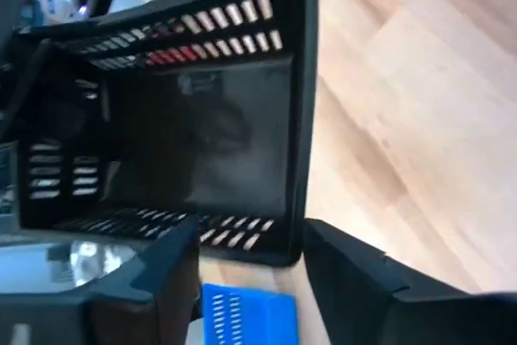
<question>Lateral offset, tool tip to the black basket at [200, 84]?</question>
<answer>left by 2.6 cm</answer>
<question>how far in front of the tool tip is the black basket at [200, 84], along the approach</question>
<answer>9.2 cm</answer>
<question>In gripper-forward terms, how far away is the blue basket at [249, 315] from the tips?</question>
<answer>21.5 cm</answer>
<question>For the black basket at [200, 84], give the up-or-down offset from the gripper's boresight in the wrist image.</question>
<answer>up by 4.2 cm</answer>
